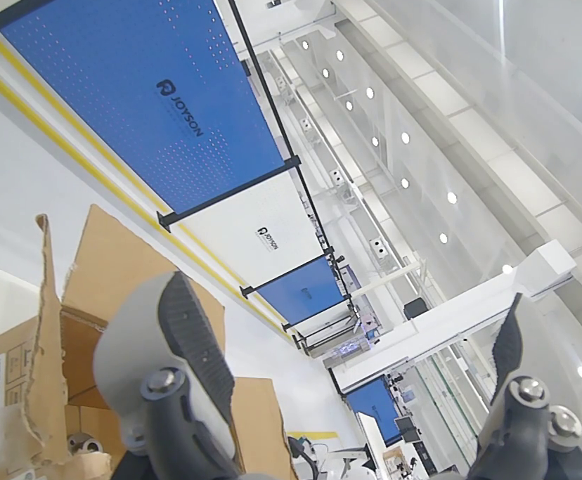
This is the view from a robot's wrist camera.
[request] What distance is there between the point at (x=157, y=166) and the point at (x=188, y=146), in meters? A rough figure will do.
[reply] 0.25 m
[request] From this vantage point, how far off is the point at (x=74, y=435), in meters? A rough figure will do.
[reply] 0.44 m
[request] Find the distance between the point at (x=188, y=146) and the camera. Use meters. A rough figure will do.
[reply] 2.41 m
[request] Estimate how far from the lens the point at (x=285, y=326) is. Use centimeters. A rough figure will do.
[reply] 455 cm
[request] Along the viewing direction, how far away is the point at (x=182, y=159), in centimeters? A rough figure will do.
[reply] 247 cm
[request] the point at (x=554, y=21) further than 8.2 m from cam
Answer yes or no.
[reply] No
